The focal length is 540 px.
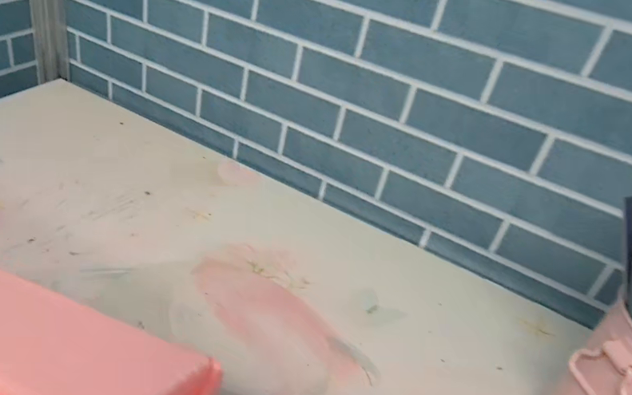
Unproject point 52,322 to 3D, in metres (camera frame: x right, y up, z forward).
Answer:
(-0.058, -0.025, 0.108)

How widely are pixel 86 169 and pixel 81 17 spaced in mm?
273

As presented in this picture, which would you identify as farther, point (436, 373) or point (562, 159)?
point (562, 159)

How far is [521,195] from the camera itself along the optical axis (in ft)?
1.832

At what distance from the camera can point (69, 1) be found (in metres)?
0.740

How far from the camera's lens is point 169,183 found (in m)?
0.582

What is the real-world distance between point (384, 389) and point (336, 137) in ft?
0.948

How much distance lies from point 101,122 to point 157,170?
4.86 inches

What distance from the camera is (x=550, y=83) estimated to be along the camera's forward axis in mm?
520

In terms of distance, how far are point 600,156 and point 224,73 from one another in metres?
0.386

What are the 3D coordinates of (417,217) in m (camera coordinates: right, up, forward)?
(0.102, -0.025, 0.613)

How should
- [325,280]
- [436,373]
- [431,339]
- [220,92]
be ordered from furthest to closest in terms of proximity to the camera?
1. [220,92]
2. [325,280]
3. [431,339]
4. [436,373]

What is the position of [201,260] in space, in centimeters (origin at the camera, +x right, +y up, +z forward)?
(-10.6, -5.5, 48.8)

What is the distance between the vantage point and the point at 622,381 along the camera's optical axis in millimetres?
346

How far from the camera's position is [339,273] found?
520 mm

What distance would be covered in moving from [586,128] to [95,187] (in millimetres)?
448

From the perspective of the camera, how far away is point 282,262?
51.3 centimetres

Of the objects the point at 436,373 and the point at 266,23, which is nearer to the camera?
the point at 436,373

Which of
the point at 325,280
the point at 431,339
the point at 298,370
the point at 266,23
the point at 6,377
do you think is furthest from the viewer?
the point at 266,23

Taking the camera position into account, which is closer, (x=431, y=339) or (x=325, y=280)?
(x=431, y=339)

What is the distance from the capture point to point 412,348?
1.502ft

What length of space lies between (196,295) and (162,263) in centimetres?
4.9

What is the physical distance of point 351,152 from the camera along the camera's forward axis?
62.3 centimetres
